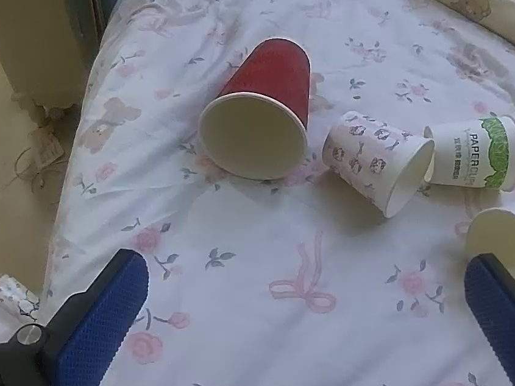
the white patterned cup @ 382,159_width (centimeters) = 5.6
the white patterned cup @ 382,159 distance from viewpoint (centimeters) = 26.8
